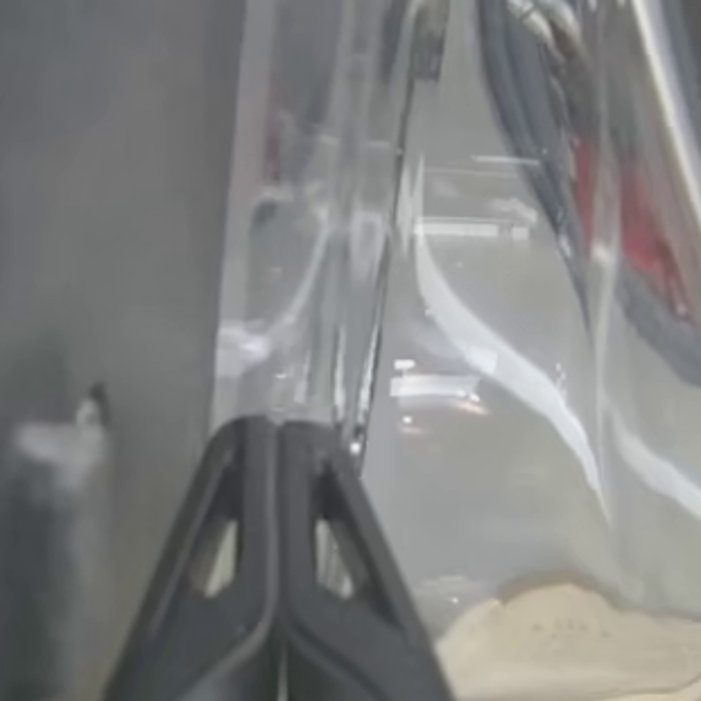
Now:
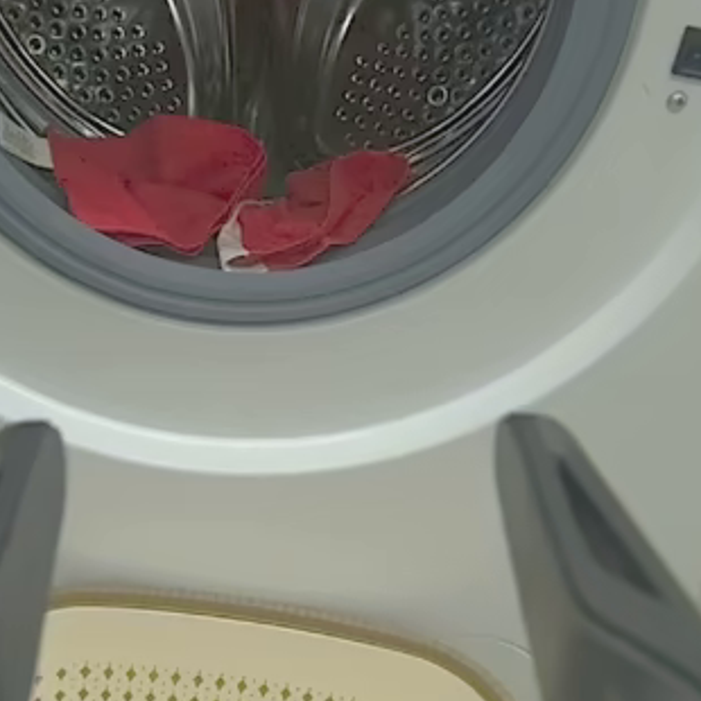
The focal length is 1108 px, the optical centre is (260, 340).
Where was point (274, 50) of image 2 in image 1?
out of view
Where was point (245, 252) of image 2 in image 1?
out of view
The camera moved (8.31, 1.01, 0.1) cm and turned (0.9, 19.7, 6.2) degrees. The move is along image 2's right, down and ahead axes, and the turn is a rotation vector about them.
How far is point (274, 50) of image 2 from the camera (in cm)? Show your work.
Same point in image 1: out of view, so can't triangulate
Depth by eye ≈ 79.9 cm
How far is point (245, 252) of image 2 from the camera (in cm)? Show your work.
Same point in image 1: out of view, so can't triangulate
Depth by eye ≈ 54.1 cm
